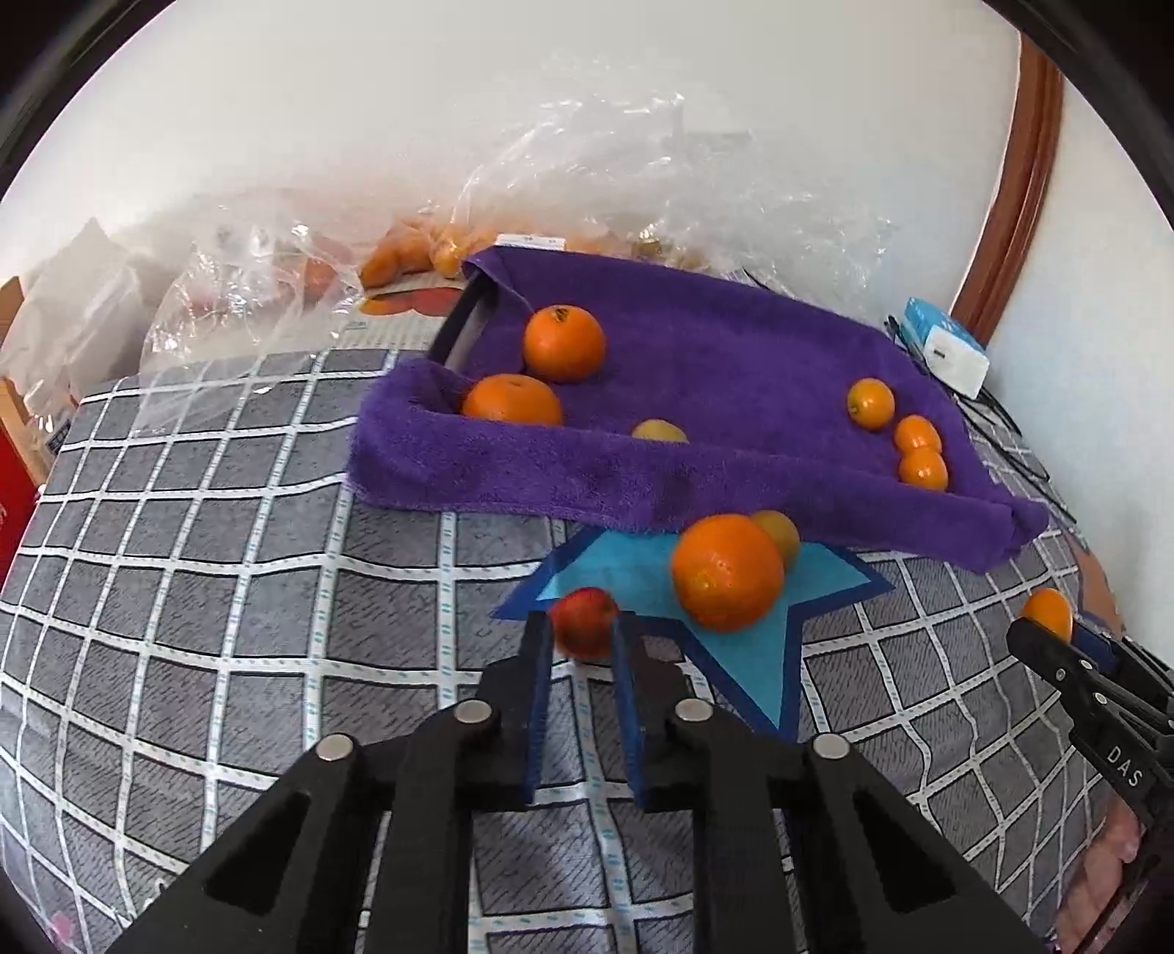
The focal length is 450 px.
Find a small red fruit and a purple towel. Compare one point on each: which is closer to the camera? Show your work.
Small red fruit: at (585, 614), depth ≈ 12.6 cm
Purple towel: at (752, 372), depth ≈ 26.7 cm
Depths: 12.6 < 26.7
Closer to the camera: small red fruit
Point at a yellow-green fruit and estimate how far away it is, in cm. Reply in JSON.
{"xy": [789, 531], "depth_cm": 16.1}
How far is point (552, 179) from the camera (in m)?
0.310
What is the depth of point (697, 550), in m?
0.140
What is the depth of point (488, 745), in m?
0.072
